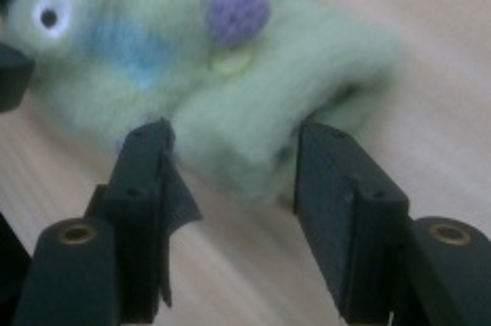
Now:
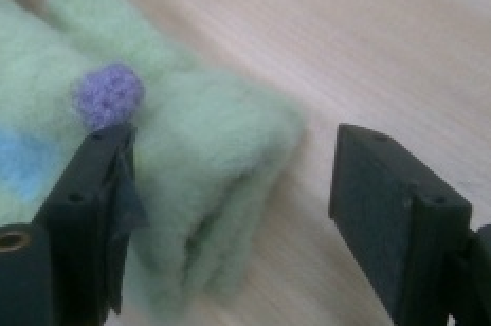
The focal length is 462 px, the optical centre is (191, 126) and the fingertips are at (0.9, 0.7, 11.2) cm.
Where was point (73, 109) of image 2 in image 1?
[201, 17]
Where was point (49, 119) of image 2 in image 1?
[178, 22]
